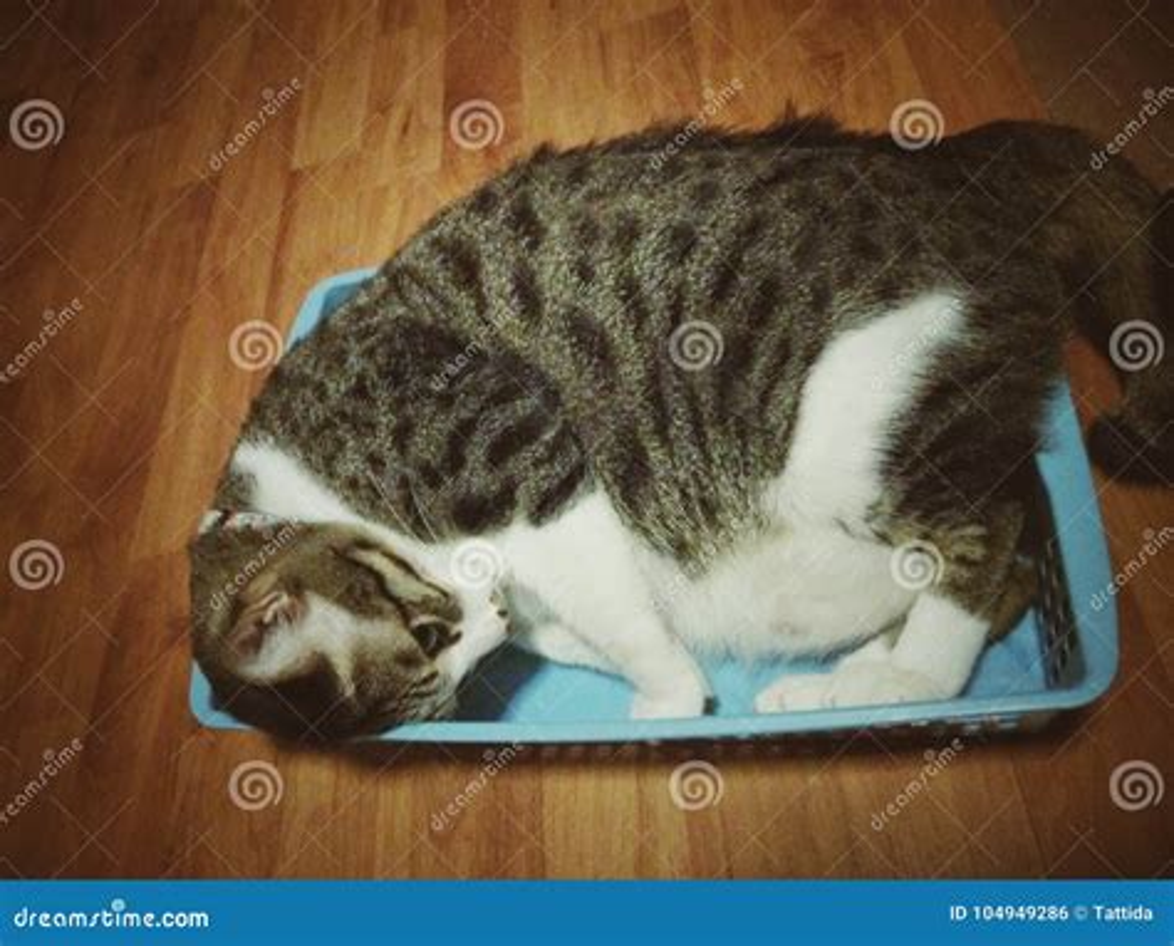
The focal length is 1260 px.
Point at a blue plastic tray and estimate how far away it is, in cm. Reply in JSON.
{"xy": [994, 694], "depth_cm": 48.0}
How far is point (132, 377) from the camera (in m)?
0.624
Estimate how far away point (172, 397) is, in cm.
60.9
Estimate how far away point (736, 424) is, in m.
0.457
